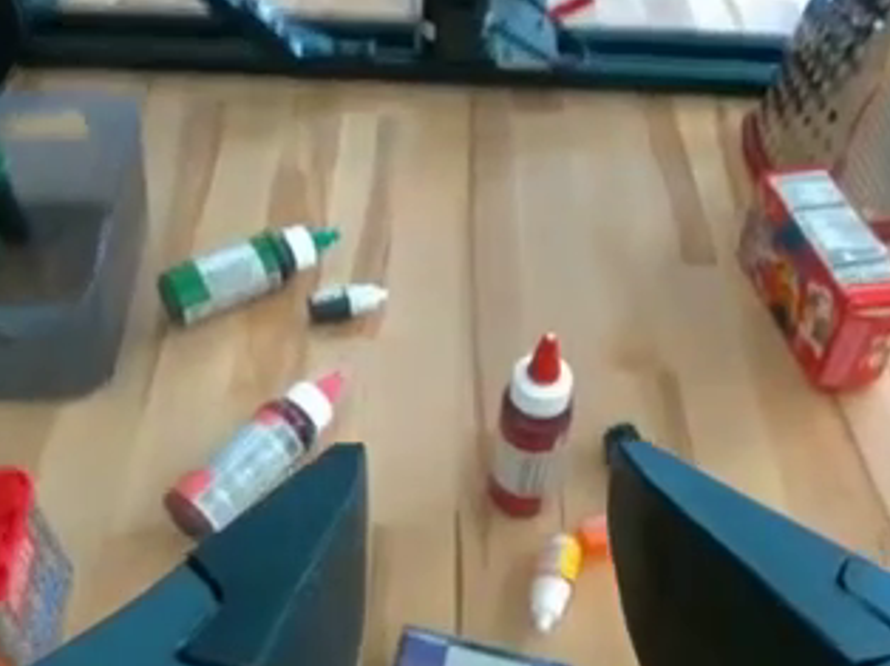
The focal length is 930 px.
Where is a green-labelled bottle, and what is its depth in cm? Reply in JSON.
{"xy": [245, 270], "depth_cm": 55.9}
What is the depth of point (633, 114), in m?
0.730
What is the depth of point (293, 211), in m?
0.640
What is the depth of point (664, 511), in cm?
8.6
